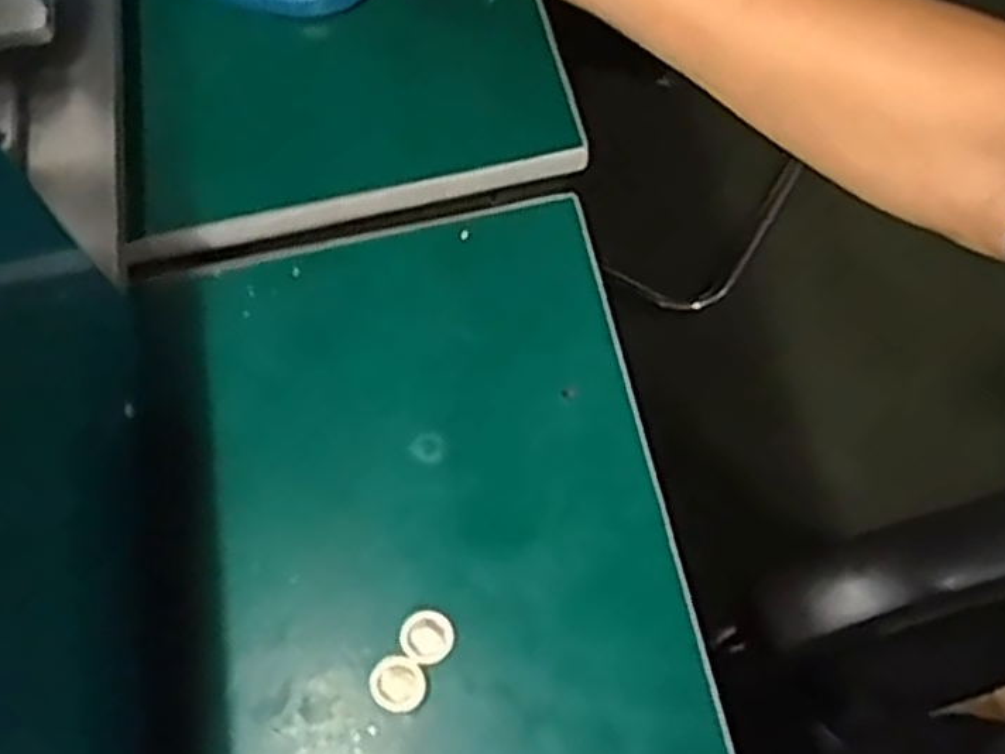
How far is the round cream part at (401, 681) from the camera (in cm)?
40.4
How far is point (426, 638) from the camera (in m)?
0.41
